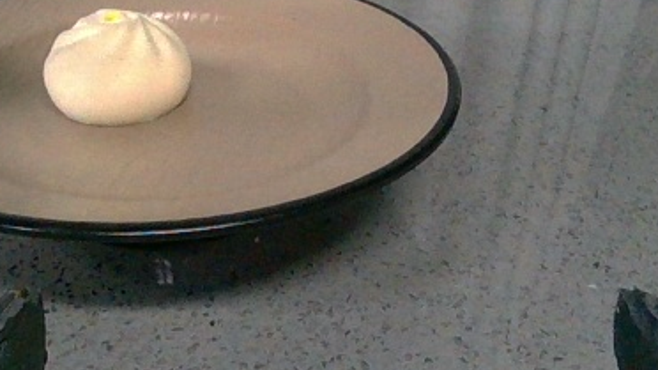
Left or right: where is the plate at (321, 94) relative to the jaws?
right
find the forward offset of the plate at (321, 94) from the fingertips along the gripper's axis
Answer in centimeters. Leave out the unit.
19.2
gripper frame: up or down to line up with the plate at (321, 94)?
down
